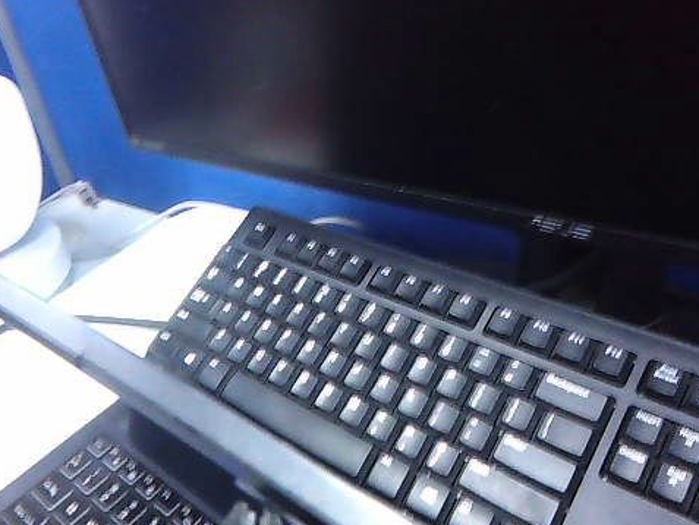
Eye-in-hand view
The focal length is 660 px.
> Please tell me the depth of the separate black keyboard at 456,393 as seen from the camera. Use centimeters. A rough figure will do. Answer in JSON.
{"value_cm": 37}
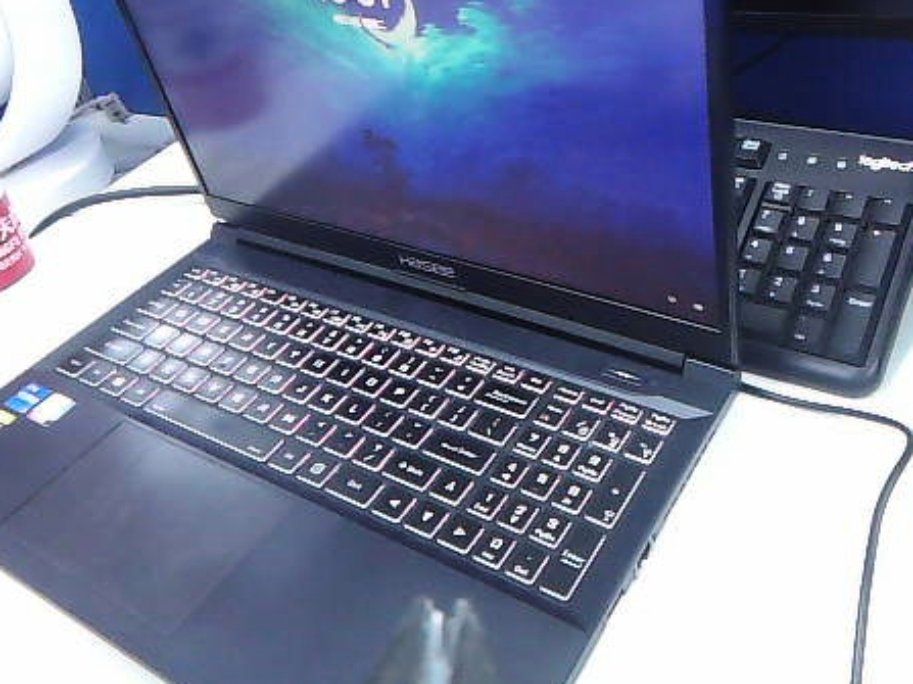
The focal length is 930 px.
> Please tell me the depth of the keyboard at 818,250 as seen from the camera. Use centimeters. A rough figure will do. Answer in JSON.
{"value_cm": 49}
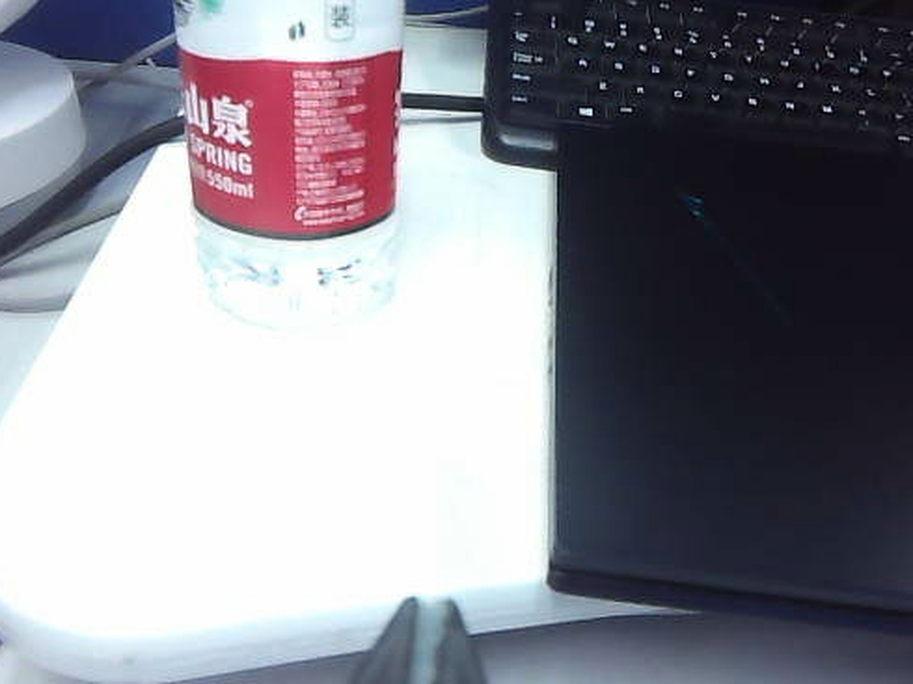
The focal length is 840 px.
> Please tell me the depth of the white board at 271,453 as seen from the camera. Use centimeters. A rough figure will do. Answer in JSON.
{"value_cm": 22}
